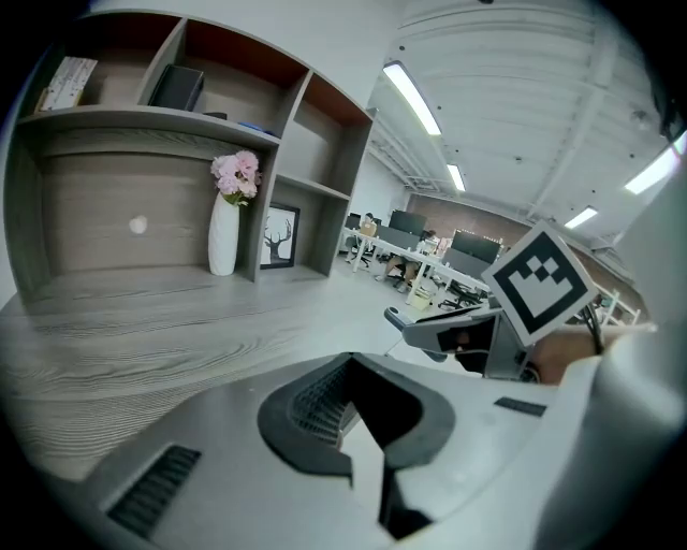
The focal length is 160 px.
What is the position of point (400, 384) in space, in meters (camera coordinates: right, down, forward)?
(0.027, 0.052, 0.066)

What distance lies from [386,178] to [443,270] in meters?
3.17

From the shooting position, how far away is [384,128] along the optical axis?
216.7 centimetres

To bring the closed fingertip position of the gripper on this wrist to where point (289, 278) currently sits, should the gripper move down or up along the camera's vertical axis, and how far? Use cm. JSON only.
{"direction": "up", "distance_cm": 4.0}

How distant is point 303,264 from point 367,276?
2.42m

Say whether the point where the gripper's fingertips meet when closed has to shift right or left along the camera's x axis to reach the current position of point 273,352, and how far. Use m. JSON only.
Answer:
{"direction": "left", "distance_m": 0.110}

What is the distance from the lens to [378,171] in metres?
3.55

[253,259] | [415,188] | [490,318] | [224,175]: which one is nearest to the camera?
[490,318]

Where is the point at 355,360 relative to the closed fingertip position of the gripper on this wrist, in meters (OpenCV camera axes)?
(-0.001, 0.000, -0.016)

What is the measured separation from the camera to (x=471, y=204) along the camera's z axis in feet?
11.27

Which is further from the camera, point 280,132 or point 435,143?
point 435,143

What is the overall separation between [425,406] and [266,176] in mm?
427

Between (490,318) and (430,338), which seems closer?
(490,318)

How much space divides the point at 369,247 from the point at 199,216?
3.33 meters

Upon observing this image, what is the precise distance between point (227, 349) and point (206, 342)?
0.112 feet

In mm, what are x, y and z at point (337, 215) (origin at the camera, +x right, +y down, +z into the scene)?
(-20, -191, 508)

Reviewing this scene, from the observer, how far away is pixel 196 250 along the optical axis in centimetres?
34.1

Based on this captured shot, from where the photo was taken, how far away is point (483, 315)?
0.355 feet

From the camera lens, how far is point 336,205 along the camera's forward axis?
509 millimetres

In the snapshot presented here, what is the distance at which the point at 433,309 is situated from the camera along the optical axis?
2.28 metres

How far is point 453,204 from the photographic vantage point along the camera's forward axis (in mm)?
3741

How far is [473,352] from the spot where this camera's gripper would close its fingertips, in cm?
11.9

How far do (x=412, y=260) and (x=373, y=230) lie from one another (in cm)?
84.6

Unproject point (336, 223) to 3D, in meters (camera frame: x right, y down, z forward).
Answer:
(-0.024, -0.164, 0.513)

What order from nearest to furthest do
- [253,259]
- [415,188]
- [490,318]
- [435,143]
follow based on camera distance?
[490,318] < [253,259] < [435,143] < [415,188]

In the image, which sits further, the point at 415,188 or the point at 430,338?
the point at 415,188

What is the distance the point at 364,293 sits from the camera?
19.94 inches
